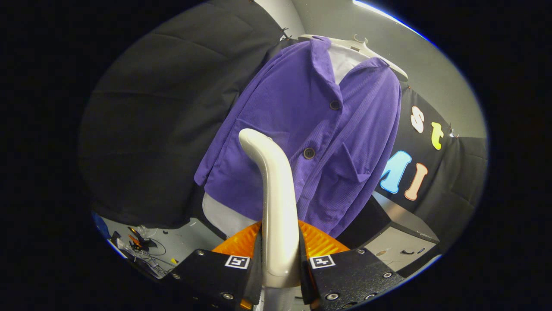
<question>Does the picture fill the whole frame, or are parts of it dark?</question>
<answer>The view is a rounded fisheye image, with black filling the corners and sides of the frame.</answer>
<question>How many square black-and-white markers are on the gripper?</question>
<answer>Two markers</answer>
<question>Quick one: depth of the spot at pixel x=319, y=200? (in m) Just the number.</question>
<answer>0.267</answer>
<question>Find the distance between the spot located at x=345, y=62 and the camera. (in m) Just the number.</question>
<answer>0.254</answer>
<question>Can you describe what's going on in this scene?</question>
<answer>A gripper with orange parts is holding a curved, whitish object in front of a purple jacket on a hanger. Dark fabric hangs behind it, with colorful letters on the right side. Some cables and small items are visible at the lower left.</answer>
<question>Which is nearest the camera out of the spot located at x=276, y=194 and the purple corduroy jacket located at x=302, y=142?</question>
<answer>spot located at x=276, y=194</answer>
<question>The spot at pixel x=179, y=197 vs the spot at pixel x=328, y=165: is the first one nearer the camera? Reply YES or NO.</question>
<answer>NO</answer>
